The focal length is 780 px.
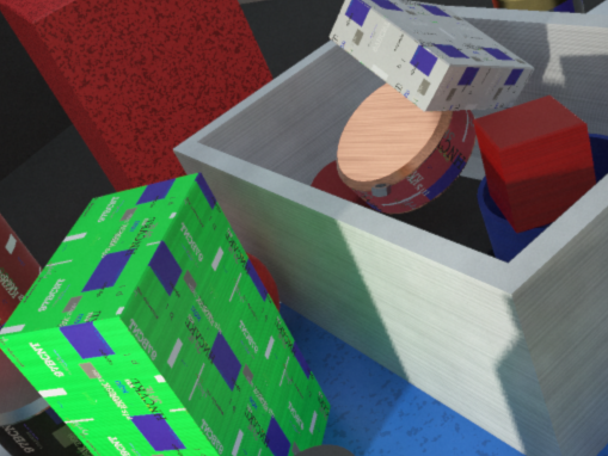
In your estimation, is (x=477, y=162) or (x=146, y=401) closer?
(x=146, y=401)

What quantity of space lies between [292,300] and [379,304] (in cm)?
13.2

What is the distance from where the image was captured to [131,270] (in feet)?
1.027

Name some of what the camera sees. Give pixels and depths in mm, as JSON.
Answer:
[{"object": "can", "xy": [403, 151], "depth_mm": 450}, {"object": "box", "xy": [171, 363], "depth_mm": 312}]

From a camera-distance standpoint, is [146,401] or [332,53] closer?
[146,401]

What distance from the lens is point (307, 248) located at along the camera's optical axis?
437 millimetres

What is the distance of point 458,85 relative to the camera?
409 millimetres

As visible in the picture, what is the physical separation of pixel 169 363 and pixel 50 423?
4.06 inches

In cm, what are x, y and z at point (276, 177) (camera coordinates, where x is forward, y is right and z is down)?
(43.7, -1.5, -2.8)

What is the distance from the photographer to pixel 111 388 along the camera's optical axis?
31.6 centimetres

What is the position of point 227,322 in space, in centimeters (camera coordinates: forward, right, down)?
(35.8, -3.5, 4.4)

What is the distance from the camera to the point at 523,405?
1.111 feet

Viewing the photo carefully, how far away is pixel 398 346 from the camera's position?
0.418 metres

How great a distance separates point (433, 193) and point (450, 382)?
0.118m

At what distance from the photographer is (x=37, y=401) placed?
37.2cm

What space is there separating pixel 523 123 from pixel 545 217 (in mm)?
47

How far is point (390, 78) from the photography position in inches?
16.32
